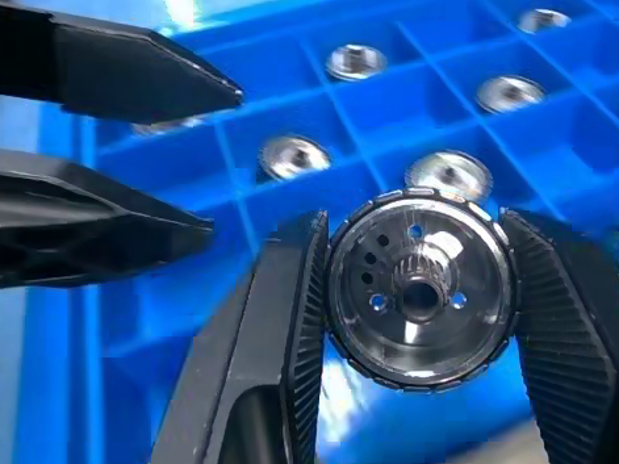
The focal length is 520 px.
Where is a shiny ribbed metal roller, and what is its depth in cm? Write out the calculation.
Pixel: (421, 280)
Edge pixels: (416, 390), (425, 189)
Size in pixels = sqrt((425 - 416)^2 + (390 - 189)^2) = 201 px
Actual size: about 3.4 cm
Depth = focal length * actual size / size in pixels = 520 * 3.4 / 201 = 8.8 cm
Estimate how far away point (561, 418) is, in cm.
7.1
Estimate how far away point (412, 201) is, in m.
0.092
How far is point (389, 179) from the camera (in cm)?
23.0
